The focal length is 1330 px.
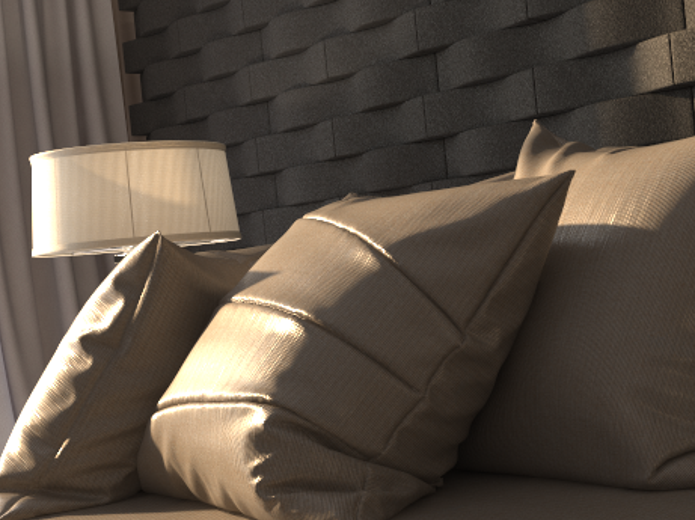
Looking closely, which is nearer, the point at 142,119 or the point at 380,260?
the point at 380,260

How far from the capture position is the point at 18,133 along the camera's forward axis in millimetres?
4381

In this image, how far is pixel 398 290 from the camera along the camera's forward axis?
1.63m

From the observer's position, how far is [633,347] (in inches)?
61.7

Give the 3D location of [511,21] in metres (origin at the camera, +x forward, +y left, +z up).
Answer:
(2.80, -0.34, 0.50)

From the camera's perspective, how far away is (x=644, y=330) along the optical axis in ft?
5.15

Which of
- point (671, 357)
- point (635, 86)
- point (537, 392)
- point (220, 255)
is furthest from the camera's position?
point (635, 86)

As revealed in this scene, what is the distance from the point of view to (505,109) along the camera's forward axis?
9.41 feet

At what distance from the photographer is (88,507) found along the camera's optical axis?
1.98m

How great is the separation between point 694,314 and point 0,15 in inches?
126

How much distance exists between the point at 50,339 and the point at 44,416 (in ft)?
7.89

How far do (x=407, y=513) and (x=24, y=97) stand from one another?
10.1ft

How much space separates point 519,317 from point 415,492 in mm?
254

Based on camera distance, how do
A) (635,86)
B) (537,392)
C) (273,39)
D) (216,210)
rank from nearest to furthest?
(537,392)
(635,86)
(216,210)
(273,39)

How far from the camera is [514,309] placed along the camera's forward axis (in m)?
1.67

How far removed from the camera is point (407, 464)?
1.62m

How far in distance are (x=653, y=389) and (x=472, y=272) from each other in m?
0.26

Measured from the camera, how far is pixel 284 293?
1.70 m

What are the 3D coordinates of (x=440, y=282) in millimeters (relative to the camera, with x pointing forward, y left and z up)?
(1621, -113, -28)

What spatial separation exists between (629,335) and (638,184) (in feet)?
0.69

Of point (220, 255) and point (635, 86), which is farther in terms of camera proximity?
point (635, 86)

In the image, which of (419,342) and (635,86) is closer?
(419,342)

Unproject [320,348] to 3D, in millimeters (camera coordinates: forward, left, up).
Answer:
(1615, 30, -106)
